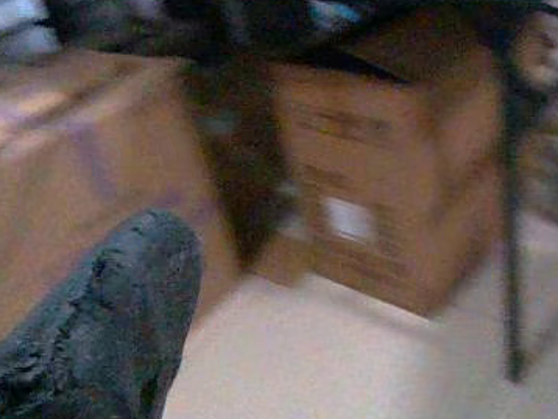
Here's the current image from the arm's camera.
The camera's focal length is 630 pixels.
### distance camera the spot at pixel (134, 309)
(in centimetres) Number only.
8.0

### Give the depth of the spot at pixel (127, 416) relative to the camera. (in centimetres) Number only.
7.7

### What's the camera's distance to the spot at pixel (83, 273)? (in centimetres) Number only.
7.8

### Relative to the camera, is the spot at pixel (94, 368) farther off than the spot at pixel (515, 335)? Answer yes or no.
No

### Depth to the spot at pixel (507, 232), please. (in centimetres) Number only.
86.8

### Looking at this photo, what's the depth of the spot at pixel (331, 178)? (in centimetres) Number only.
118.3

### Measure how far the spot at pixel (507, 232) and the spot at pixel (127, 416) are from each other. (in centimetres) Number only.
86.2

